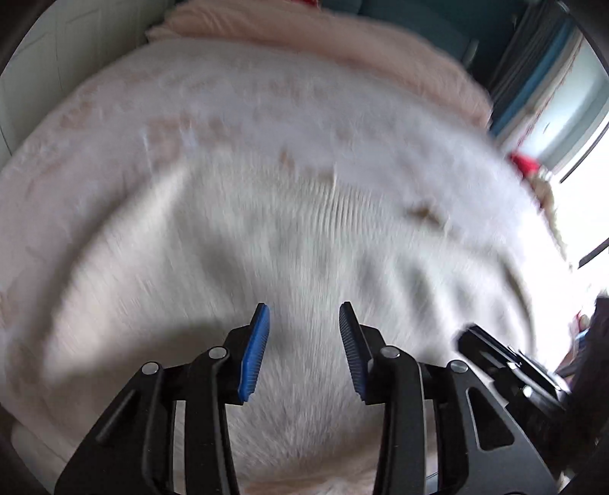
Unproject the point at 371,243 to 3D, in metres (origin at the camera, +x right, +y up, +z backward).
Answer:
(0.056, 0.004, -0.190)

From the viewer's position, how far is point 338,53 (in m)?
0.60

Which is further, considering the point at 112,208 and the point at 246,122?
the point at 246,122

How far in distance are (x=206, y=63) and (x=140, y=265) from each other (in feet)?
1.49

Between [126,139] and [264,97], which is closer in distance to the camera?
[126,139]

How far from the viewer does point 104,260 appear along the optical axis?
0.387 ft

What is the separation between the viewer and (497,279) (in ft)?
0.85

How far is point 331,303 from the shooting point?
6.03 inches

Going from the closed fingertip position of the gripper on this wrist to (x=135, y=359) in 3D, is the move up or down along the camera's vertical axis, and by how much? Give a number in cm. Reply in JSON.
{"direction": "down", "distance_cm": 3.0}

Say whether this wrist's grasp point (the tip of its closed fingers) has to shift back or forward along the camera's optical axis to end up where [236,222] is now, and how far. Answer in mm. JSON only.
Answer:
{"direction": "forward", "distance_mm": 34}

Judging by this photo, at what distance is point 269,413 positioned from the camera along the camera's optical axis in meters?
0.11

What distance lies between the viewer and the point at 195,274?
13.7 centimetres

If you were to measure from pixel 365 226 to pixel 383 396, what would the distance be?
0.15 m

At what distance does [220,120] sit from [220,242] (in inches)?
7.31

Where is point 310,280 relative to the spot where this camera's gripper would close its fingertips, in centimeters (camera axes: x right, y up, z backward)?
(0.5, 1.3, -2.7)

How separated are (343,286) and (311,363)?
0.193 ft

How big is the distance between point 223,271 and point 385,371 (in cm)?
11.2

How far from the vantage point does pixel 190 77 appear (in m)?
0.29

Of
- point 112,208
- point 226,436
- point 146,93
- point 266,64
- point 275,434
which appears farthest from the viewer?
point 266,64

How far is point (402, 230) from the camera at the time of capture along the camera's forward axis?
0.21 meters

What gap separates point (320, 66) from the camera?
0.49 m

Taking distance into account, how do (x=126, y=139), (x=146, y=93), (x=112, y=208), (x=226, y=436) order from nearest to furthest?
(x=226, y=436), (x=112, y=208), (x=126, y=139), (x=146, y=93)

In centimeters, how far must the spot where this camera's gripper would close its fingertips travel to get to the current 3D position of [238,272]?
4.9

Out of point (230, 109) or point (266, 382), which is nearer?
point (266, 382)

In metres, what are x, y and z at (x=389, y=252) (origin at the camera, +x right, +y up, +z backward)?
(0.073, -0.004, -0.191)

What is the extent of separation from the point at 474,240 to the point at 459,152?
1.147 feet

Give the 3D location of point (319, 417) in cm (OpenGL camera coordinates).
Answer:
(1.0, -10.3, -11.4)
